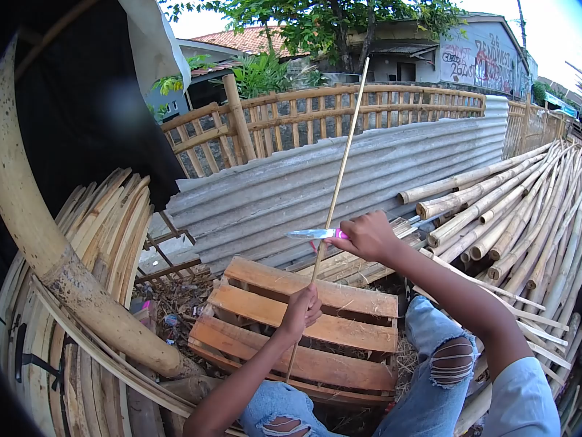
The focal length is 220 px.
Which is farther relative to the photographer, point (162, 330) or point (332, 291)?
point (162, 330)

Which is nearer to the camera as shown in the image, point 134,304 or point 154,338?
point 154,338

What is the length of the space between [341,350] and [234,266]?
0.56 m

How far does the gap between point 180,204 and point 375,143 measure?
935 mm

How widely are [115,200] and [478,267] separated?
1653 mm

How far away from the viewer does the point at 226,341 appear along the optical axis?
0.52 metres

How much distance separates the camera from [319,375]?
0.46 m

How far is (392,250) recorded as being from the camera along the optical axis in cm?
35.7

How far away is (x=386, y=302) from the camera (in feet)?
2.10

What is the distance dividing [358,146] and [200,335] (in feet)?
3.16

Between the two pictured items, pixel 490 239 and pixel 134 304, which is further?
pixel 490 239

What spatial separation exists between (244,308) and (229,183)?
20.77 inches

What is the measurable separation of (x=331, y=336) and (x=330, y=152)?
2.413ft

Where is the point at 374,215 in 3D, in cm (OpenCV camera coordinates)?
(14.5, -0.4, 36.9)

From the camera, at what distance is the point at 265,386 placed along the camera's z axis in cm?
32.4

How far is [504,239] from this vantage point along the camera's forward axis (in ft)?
2.28

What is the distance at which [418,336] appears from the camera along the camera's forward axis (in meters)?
0.48

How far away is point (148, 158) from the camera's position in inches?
31.89

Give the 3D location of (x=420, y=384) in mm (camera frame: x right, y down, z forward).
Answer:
(265, 358, 314)

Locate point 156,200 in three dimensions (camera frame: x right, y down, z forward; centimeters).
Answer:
(-69.0, -8.5, 98.6)

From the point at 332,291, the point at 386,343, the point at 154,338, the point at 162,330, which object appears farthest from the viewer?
the point at 162,330

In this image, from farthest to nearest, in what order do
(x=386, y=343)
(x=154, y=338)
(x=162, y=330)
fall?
(x=162, y=330)
(x=386, y=343)
(x=154, y=338)

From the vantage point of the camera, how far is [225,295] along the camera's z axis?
62.6 centimetres
